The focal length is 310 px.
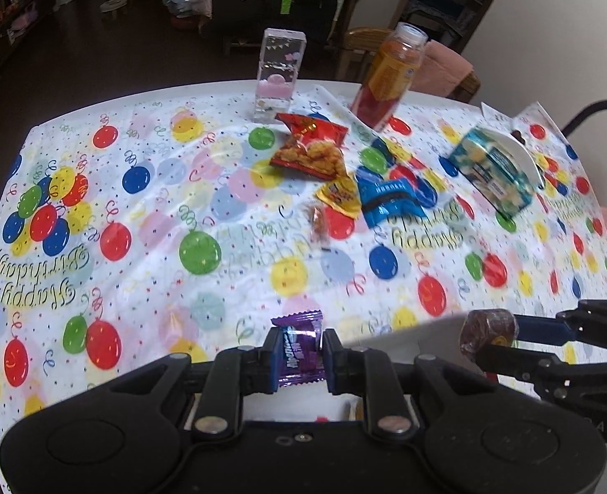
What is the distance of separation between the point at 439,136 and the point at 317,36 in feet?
4.828

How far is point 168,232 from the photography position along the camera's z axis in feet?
1.070

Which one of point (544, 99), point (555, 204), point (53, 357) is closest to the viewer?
point (53, 357)

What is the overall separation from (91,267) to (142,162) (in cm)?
15.6

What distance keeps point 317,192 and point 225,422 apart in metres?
0.349

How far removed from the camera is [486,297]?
1.240 feet

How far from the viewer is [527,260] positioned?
17.11 inches

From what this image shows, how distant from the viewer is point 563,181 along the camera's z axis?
559 mm

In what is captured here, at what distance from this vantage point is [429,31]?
8.531 feet

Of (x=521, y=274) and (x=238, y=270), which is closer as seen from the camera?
(x=238, y=270)

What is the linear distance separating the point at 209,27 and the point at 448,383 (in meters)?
2.020

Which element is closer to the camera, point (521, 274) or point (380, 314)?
point (380, 314)

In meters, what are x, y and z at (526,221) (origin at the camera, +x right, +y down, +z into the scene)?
(0.422, -0.054, 0.476)

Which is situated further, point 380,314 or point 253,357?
point 380,314

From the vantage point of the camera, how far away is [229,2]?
48.37 inches

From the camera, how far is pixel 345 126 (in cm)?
42.2

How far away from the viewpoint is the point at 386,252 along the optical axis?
0.375 m

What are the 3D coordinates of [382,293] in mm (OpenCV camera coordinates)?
(91, 53, 348)

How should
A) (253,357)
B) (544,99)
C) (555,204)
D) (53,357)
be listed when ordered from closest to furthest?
(253,357)
(53,357)
(555,204)
(544,99)

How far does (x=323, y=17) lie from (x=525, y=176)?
1.606 m

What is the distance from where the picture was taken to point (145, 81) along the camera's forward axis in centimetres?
145.4

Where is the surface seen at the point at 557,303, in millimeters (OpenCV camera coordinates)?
(458, 94, 413)

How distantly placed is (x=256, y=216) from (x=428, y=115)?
0.431m
